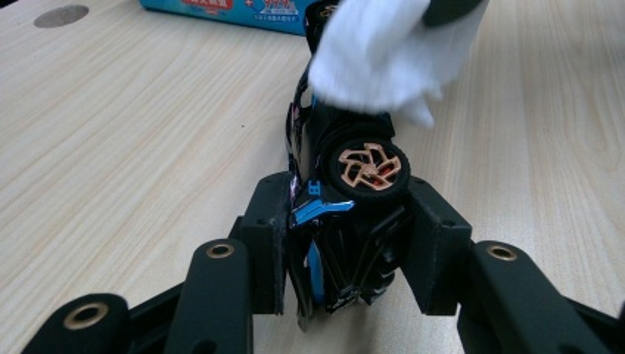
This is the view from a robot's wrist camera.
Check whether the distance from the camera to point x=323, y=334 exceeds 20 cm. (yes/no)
No.
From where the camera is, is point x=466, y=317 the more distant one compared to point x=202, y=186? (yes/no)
No.
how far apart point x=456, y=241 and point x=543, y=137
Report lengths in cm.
14.8 cm.
